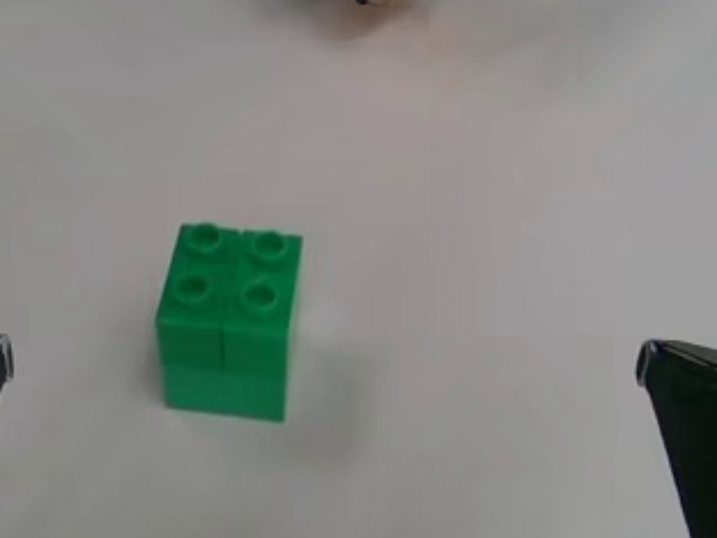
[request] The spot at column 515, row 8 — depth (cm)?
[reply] 34.1 cm
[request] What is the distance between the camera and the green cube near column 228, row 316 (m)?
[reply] 0.192 m
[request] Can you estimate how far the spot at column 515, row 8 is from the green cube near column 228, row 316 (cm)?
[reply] 20.1 cm
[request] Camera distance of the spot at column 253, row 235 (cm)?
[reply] 20.4 cm
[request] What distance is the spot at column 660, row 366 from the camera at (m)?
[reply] 0.099 m
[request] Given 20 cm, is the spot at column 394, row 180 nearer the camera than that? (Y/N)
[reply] N
